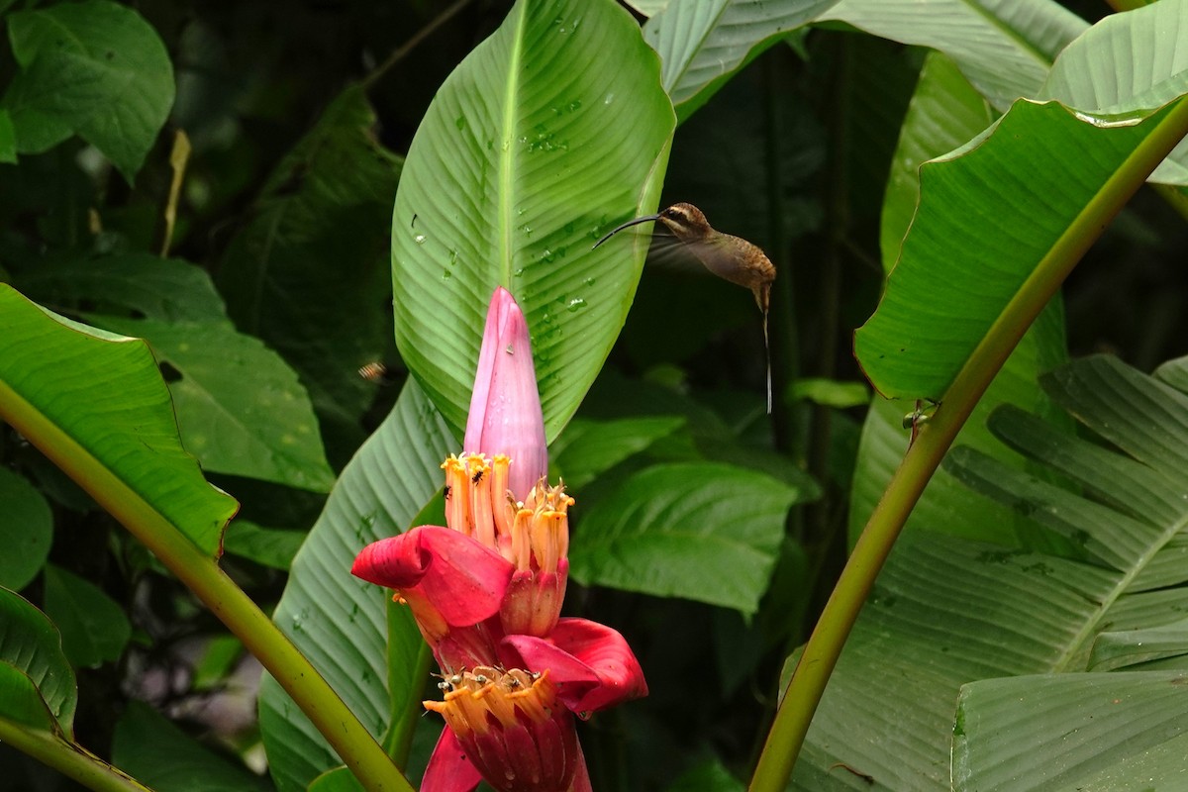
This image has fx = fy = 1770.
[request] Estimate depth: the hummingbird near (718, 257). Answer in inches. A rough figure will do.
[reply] 37 inches
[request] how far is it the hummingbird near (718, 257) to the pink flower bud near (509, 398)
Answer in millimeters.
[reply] 213 millimeters
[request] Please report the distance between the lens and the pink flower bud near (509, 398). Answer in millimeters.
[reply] 771 millimeters
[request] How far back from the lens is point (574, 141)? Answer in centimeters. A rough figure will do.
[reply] 88 centimeters
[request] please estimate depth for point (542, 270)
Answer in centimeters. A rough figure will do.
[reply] 88 centimeters
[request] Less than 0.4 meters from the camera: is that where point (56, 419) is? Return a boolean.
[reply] false
